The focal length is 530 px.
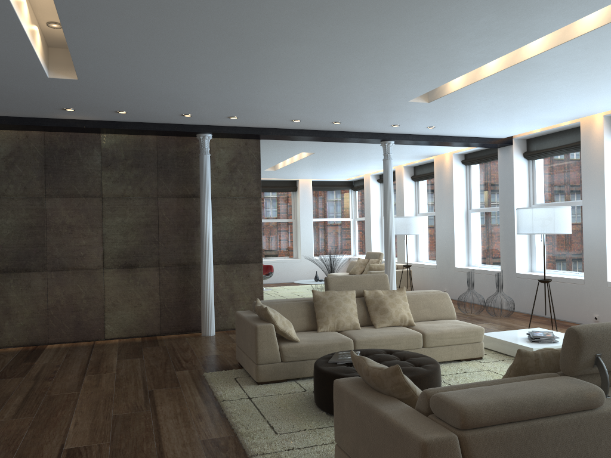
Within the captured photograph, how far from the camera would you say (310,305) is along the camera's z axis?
229 inches

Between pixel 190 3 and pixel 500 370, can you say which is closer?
pixel 190 3

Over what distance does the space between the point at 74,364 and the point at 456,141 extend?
6.56 meters

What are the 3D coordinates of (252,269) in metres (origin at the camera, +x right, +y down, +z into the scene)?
(-0.82, 0.62, 8.09)

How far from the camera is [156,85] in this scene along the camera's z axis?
5445mm

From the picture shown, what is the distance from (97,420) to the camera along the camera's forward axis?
4.19 metres

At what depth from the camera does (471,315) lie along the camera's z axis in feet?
29.2

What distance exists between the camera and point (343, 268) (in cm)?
1591

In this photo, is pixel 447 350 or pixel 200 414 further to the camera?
pixel 447 350

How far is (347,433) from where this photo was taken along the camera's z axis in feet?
9.51

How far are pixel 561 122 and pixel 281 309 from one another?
5185 mm

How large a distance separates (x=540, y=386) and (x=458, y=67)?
11.3ft

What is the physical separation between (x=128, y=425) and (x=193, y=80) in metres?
3.24

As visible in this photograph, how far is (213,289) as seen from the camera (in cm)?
790

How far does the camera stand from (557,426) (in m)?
2.39

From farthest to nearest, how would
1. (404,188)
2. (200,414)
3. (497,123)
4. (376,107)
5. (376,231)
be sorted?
(376,231), (404,188), (497,123), (376,107), (200,414)

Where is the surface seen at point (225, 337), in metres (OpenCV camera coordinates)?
(-1.13, 1.53, 7.45)

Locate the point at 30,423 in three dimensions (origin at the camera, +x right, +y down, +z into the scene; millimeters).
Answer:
(-2159, 1526, 4157)

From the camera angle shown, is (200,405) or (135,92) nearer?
(200,405)

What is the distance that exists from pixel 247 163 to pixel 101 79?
3.13 meters

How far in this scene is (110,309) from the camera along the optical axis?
7.43 metres

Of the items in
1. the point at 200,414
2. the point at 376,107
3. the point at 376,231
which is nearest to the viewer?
the point at 200,414

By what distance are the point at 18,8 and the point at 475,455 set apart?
13.0 feet
